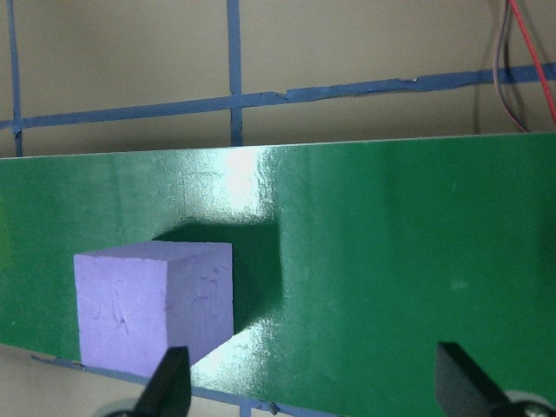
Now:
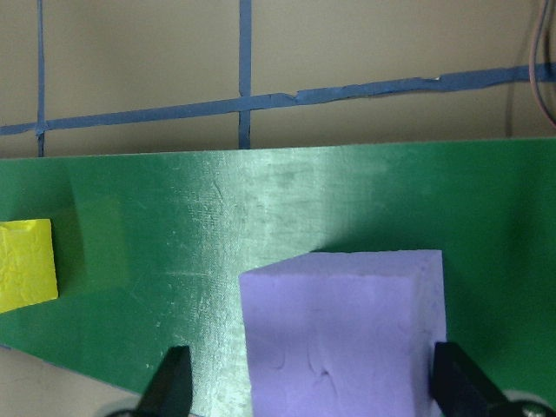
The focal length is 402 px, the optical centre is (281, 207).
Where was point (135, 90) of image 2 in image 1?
[122, 88]
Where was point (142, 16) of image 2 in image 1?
[125, 15]
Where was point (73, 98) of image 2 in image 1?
[53, 96]
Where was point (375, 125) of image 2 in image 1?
[360, 121]
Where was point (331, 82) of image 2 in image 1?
[318, 82]
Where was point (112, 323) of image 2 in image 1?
hidden
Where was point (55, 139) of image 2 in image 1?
[35, 136]
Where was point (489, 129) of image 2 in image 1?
[460, 124]
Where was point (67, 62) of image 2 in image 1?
[44, 60]
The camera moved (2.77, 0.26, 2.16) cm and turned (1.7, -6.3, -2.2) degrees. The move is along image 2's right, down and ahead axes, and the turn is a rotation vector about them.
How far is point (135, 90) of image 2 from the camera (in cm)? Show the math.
Match in image 1: (122, 88)
Lens distortion: small
Without the rotation = (122, 88) rotated by (-1.7, 6.3, 2.2) degrees = (176, 100)
Parallax in x = 176 - 135 = 41 px
Pixels from centre = 176 - 281 = -105 px
Depth = (focal length * move right - pixels from centre * move ahead) / parallax = (402 * 2.77 - (-105) * 2.16) / 41 = (1113.54 - (-226.8)) / 41 = 1340.34 / 41 = 32.7 cm
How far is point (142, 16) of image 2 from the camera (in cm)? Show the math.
Match in image 1: (125, 15)
Lens distortion: small
Without the rotation = (125, 15) rotated by (-1.7, 6.3, 2.2) degrees = (182, 31)
Parallax in x = 182 - 142 = 40 px
Pixels from centre = 182 - 281 = -99 px
Depth = (focal length * move right - pixels from centre * move ahead) / parallax = (402 * 2.77 - (-99) * 2.16) / 40 = (1113.54 - (-213.84)) / 40 = 1327.38 / 40 = 33.2 cm
